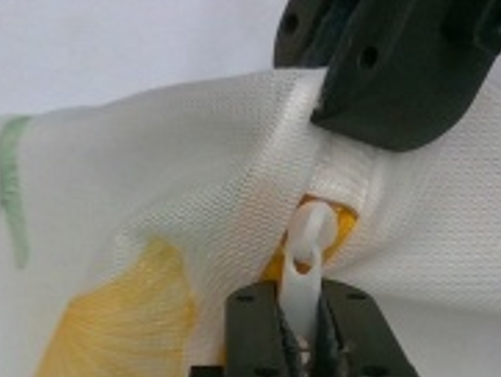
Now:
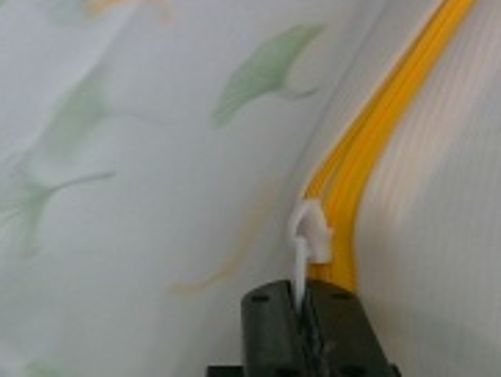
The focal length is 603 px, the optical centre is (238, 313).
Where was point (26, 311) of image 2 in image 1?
out of view
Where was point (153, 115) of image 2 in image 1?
out of view
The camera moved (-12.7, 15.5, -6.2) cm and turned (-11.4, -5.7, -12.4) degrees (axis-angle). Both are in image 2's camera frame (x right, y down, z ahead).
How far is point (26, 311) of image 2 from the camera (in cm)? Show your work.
Match in image 1: out of view, so can't triangulate
Estimated depth: about 25.2 cm
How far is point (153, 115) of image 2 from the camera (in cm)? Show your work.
Match in image 1: out of view, so can't triangulate
Estimated depth: about 27.2 cm
